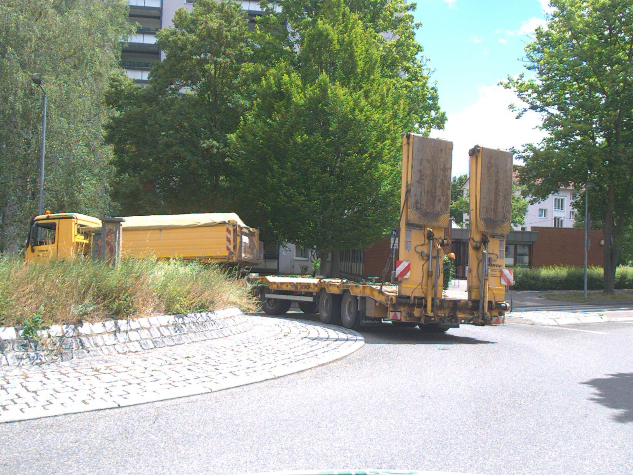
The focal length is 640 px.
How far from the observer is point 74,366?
7177 millimetres

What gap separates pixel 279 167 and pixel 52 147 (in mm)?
12147

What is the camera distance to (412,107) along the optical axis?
3021 cm

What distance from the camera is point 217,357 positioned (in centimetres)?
810

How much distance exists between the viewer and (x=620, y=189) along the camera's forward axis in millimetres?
31680

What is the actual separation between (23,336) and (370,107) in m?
18.1

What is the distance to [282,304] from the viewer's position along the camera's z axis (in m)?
18.9

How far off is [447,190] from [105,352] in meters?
6.35

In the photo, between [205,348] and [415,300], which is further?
[415,300]

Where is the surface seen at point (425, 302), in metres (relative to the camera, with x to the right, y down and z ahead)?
(1.91, 1.08, 11.13)

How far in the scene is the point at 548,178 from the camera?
97.7 ft

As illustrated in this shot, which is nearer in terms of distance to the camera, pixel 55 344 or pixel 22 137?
pixel 55 344

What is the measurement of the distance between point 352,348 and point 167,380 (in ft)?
11.6

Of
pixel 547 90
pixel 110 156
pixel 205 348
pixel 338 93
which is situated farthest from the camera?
pixel 110 156

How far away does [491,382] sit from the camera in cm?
770

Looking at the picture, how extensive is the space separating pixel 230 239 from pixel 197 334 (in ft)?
36.3

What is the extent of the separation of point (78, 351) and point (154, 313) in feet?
5.35

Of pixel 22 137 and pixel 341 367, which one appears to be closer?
pixel 341 367

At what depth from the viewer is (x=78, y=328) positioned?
25.5ft

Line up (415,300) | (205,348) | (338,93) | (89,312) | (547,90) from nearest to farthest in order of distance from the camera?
(89,312) < (205,348) < (415,300) < (338,93) < (547,90)

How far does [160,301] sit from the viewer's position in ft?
30.2

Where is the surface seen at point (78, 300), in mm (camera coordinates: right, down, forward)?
(-2952, 741, 8030)

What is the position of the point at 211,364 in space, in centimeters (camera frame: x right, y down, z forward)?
(-124, 143, 762)
